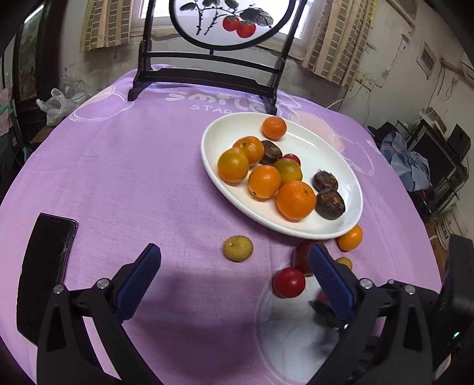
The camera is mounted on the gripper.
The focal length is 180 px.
Which is shorter in length in real life, the large orange fruit near (295, 197) or the red tomato near (288, 281)?
Options: the red tomato | the large orange fruit
the red tomato
The large orange fruit near (295, 197) won't move. To reach it, does the red tomato near (288, 281) go up or down in the image?
Options: up | down
up
For reaching the white plate near (316, 155), does the red tomato near (288, 281) go up or down in the picture?
Options: down | up
up
Is the large orange fruit near (295, 197) at a smaller or larger distance from the camera than the white plate near (316, 155)? Say closer or farther.
Options: closer | farther
closer
